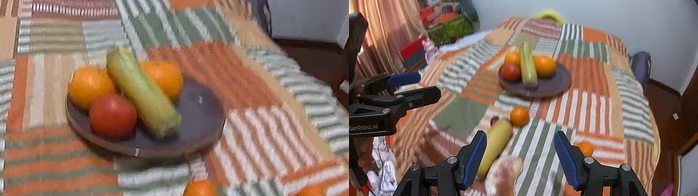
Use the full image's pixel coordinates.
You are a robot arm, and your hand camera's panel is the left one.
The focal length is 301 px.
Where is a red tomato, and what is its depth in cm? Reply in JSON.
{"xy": [112, 115], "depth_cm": 30.3}
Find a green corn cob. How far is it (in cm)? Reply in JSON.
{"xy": [142, 98], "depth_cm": 31.5}
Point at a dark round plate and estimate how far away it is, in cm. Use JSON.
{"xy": [199, 124], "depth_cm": 35.0}
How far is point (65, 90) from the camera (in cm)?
41.0
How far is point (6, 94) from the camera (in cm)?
38.2
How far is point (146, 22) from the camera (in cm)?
55.5
